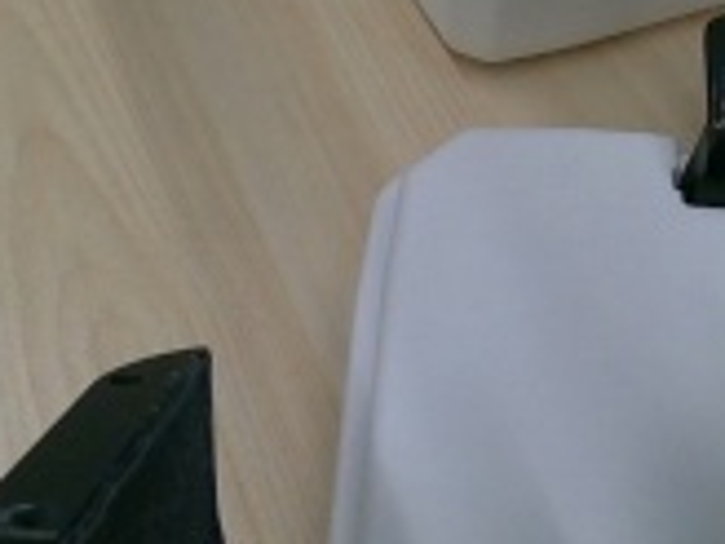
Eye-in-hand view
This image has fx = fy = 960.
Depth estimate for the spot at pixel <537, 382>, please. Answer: 6.2 in
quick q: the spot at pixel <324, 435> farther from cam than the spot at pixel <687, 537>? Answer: yes
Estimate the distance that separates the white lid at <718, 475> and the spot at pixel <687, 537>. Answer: 0.5 in
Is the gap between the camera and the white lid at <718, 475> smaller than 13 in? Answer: yes
